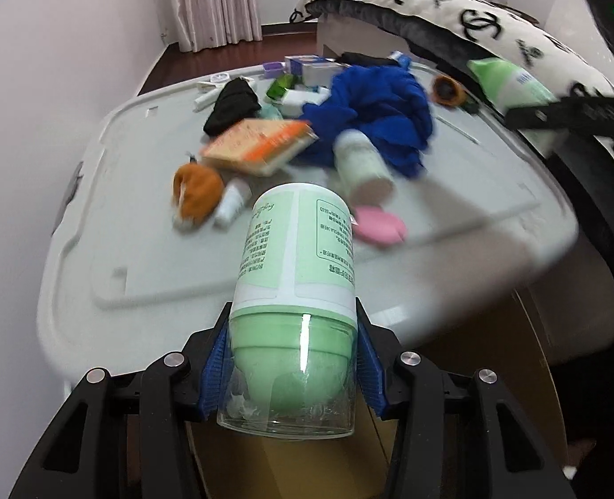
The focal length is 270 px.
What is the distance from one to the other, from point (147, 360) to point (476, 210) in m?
0.311

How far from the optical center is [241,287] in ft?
0.330

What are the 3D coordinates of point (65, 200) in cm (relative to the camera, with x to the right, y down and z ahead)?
(-28.4, -5.5, 22.3)

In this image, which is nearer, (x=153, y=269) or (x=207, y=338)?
(x=207, y=338)

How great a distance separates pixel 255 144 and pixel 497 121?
0.394 m

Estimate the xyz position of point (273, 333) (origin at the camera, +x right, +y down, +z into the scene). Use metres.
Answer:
(-0.011, 0.028, 0.087)

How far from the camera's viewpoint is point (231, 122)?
0.880 feet

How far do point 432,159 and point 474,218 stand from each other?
0.281 ft

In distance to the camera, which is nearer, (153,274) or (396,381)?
(396,381)

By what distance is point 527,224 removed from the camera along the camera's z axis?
227 millimetres

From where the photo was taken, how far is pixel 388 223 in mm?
207

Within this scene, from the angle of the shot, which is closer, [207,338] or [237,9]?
[207,338]

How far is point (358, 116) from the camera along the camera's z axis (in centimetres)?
24.5

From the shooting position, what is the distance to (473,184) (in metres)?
0.253

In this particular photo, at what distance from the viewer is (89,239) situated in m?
0.206

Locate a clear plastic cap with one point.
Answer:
[291, 375]

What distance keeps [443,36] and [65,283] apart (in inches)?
27.68

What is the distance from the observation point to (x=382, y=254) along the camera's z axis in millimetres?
206
